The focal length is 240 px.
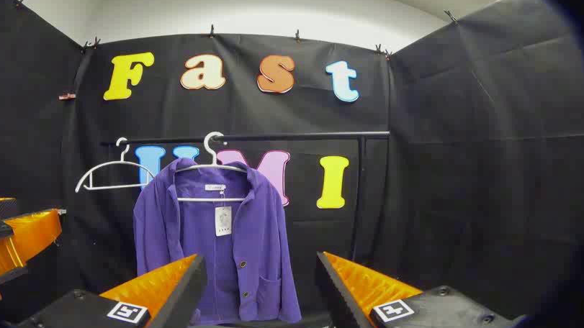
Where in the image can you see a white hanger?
(214, 163)

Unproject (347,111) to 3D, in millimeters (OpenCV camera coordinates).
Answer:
(306, -314, 1195)

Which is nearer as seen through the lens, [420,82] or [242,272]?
[242,272]

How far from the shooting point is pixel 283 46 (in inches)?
43.70

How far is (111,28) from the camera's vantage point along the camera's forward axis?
921 mm

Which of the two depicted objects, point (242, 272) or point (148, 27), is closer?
point (242, 272)

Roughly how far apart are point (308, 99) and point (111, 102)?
1024 mm

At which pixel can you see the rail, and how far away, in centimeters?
[301, 136], 50.2 centimeters

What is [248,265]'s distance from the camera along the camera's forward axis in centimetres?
62.2

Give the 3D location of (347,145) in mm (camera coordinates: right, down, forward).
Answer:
(295, -106, 1191)

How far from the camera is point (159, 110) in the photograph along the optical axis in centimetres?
94.0

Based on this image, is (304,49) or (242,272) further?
(304,49)

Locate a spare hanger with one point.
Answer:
[114,172]

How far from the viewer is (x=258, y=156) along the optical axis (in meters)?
1.068

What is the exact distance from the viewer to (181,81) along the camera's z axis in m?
0.970

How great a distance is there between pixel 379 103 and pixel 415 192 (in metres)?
0.607

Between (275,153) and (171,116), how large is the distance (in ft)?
1.776

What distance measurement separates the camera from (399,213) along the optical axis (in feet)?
3.773

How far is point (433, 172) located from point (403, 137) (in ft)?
0.997

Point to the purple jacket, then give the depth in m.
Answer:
(219, 240), 0.599 m

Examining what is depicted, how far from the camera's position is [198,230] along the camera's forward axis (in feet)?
1.840
